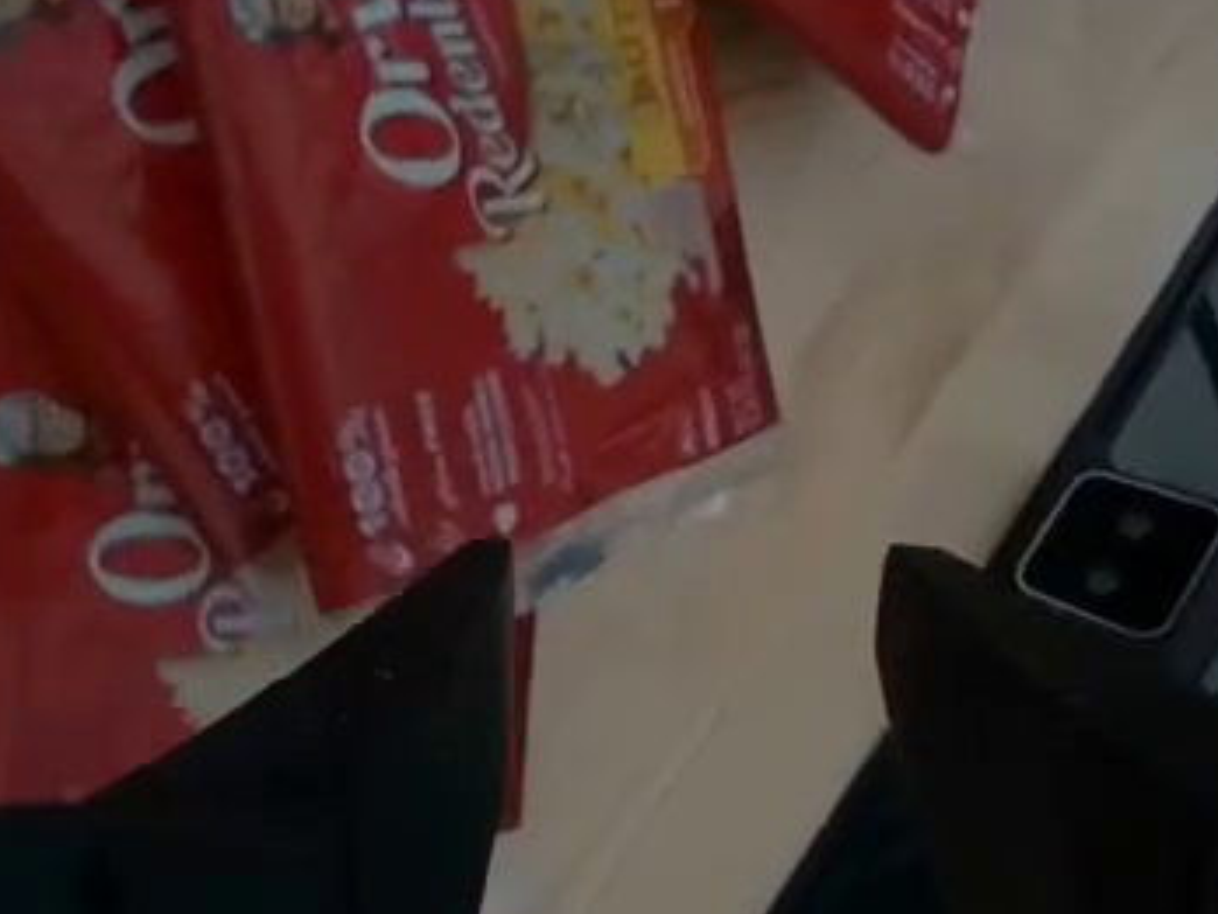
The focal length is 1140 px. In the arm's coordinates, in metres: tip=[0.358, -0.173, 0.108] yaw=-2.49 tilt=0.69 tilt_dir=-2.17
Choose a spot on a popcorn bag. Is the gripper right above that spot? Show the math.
Popcorn bag: pixel (439, 19)
Where the gripper would land: (414, 485)
Error right in the image ≈ 0.013 m
Error up in the image ≈ 0.065 m
Image right, in the arm's axes = (cos(yaw), sin(yaw)) = (cos(-2.49), sin(-2.49)) = (-0.795, -0.606)
Image up, in the arm's axes = (-sin(yaw), cos(yaw)) = (0.606, -0.795)
Move = error right × image right + error up × image up = 0.013 × (-0.795, -0.606) + 0.065 × (0.606, -0.795) = (0.029, -0.060) m
Goal = tip + move = (0.358, -0.173) + (0.029, -0.060) = (0.387, -0.233) m
Distance to move = √(0.029² + (-0.060)²) = 0.067 m
Lined up (within 0.02 m)? 0.067 ≥ 0.02, so no
